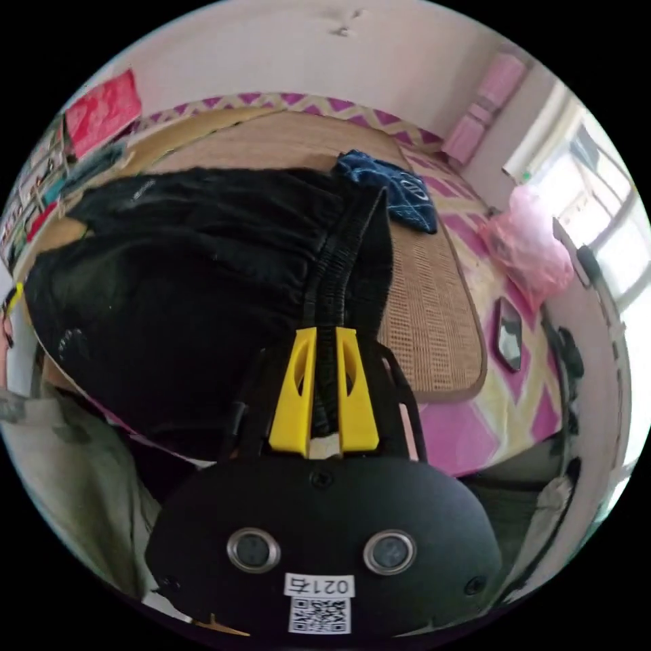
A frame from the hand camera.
point (412, 203) observed depth - 53 cm
